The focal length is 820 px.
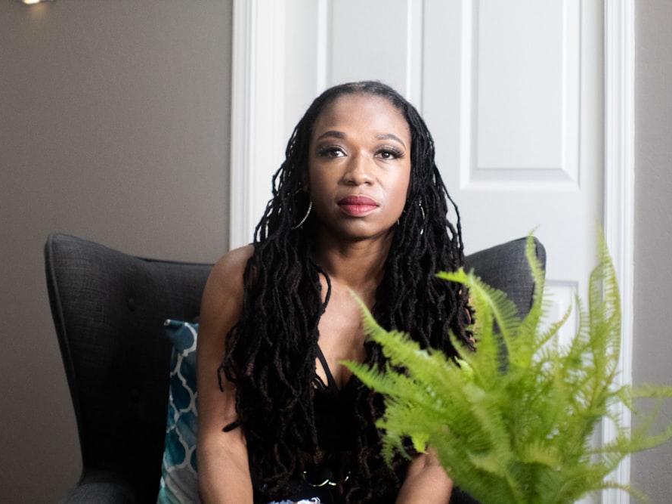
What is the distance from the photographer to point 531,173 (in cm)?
212

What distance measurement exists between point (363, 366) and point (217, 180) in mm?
1726

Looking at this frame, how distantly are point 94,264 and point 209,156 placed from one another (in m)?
0.95

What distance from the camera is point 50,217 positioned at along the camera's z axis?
257cm

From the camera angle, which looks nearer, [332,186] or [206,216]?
[332,186]

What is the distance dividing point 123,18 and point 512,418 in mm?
2153

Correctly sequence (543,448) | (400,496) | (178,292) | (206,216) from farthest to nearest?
(206,216) → (178,292) → (400,496) → (543,448)

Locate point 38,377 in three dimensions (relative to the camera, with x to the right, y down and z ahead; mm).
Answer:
(-941, 398, 2586)

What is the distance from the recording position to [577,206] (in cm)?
207

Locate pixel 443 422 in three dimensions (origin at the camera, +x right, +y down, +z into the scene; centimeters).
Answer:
(9, 15, 71)

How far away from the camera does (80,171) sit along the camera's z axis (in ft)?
8.33

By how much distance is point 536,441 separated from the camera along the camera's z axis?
0.68 metres

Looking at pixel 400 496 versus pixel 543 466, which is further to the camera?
pixel 400 496

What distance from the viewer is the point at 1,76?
263 centimetres

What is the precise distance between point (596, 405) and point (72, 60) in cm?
226

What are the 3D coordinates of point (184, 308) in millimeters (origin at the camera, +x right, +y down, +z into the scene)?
(-317, 118, 1707)

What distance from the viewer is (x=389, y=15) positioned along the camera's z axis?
231 centimetres

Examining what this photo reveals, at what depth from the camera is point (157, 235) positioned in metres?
2.45

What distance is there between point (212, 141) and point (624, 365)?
1286mm

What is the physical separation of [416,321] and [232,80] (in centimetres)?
120

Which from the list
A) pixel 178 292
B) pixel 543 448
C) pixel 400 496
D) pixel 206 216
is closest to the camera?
pixel 543 448

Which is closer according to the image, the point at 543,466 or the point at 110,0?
the point at 543,466

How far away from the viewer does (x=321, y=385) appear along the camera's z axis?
1433 millimetres
